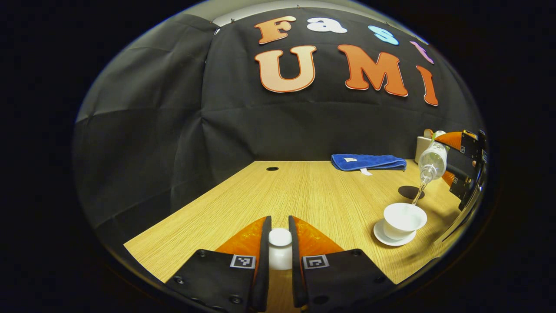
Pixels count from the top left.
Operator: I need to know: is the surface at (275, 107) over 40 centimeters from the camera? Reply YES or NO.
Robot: YES
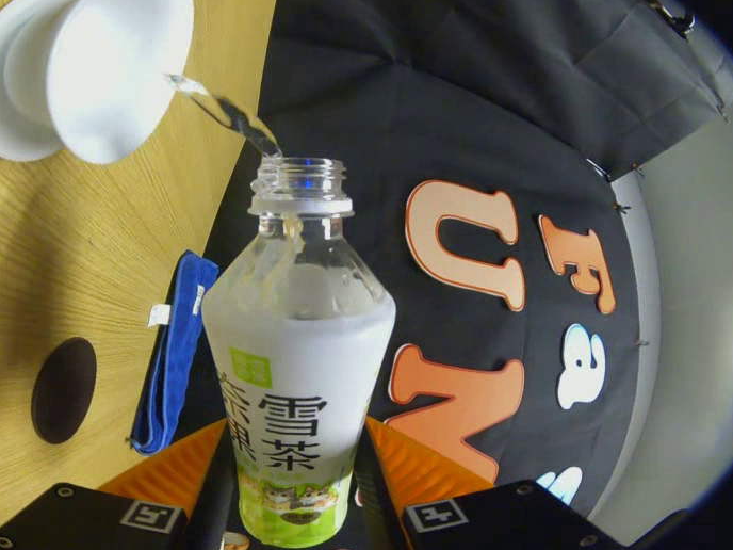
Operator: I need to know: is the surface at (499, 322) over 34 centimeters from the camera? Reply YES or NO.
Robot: YES
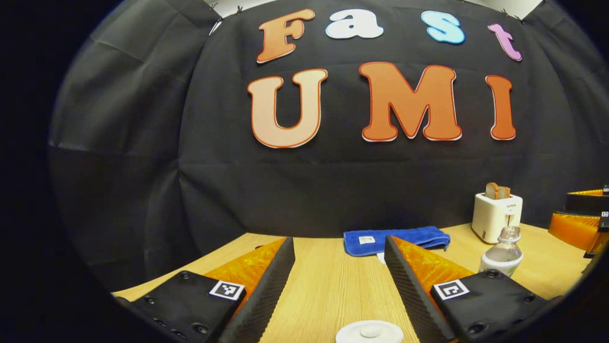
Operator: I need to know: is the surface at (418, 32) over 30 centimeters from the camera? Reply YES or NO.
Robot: YES
